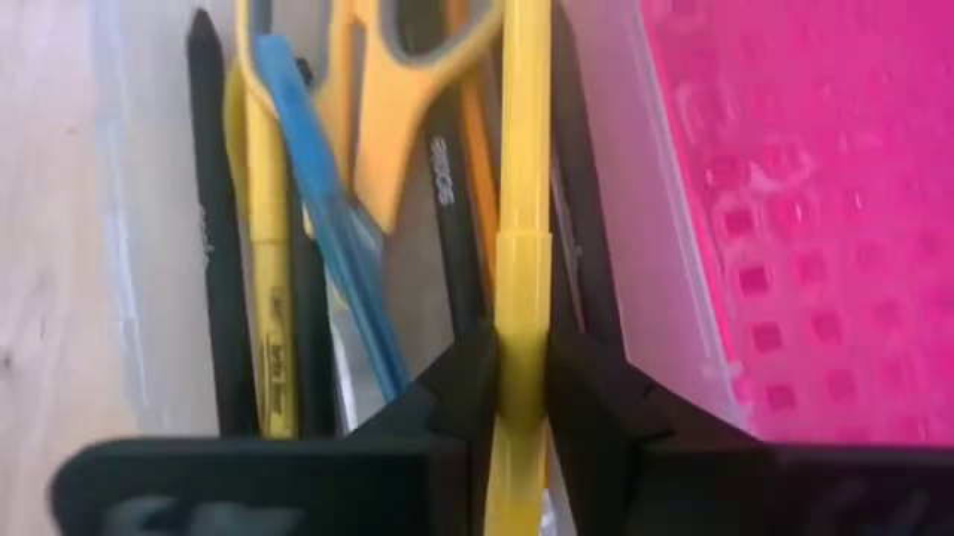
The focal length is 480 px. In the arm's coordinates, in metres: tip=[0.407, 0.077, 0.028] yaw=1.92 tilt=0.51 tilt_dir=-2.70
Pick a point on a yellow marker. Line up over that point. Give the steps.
Yellow marker: at (522, 313)
Spot straight below the gripper: (522, 348)
Error right in the picture ≈ -0.001 m
Error up in the picture ≈ 0.007 m
Picture right, in the arm's axes = (cos(yaw), sin(yaw)) = (cos(1.92), sin(1.92)) = (-0.342, 0.940)
Picture up, in the arm's axes = (-sin(yaw), cos(yaw)) = (-0.940, -0.342)
Move = error right × picture right + error up × picture up = -0.001 × (-0.342, 0.940) + 0.007 × (-0.940, -0.342) = (-0.006, -0.003) m
Target = tip + move = (0.407, 0.077) + (-0.006, -0.003) = (0.401, 0.074) m
Length of the move = √((-0.006)² + (-0.003)²) = 0.007 m
Lined up before moving (within 0.02 m)? 0.007 < 0.02, so yes
